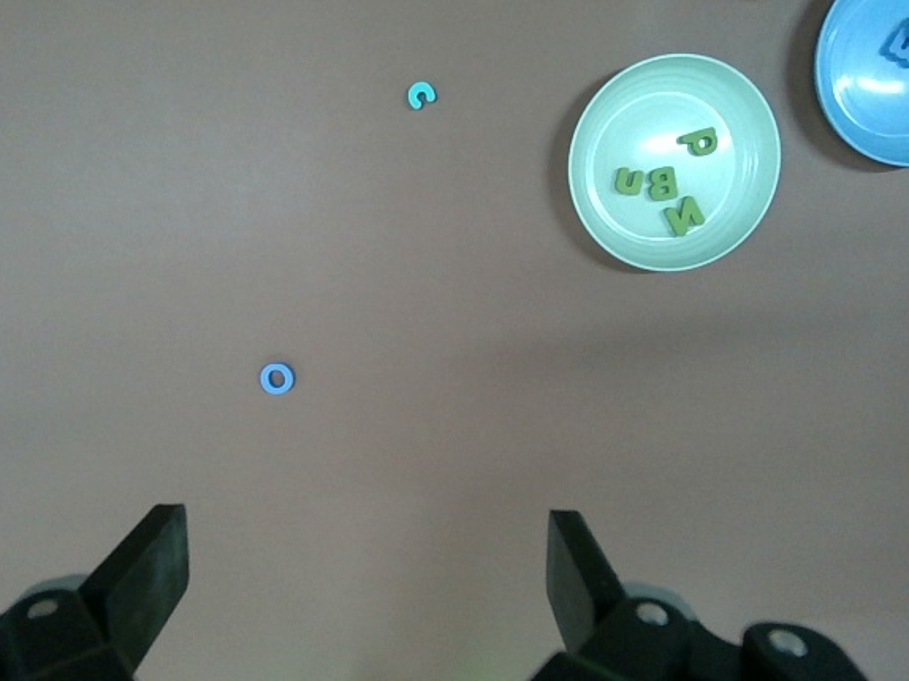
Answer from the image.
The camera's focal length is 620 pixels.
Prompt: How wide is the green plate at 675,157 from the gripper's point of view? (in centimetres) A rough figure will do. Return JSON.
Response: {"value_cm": 20}

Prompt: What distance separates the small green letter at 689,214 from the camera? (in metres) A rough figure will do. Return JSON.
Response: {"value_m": 0.59}

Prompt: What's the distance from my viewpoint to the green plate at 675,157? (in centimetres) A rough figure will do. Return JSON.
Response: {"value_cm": 58}

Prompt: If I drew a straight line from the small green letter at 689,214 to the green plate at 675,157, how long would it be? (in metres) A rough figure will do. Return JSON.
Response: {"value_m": 0.06}

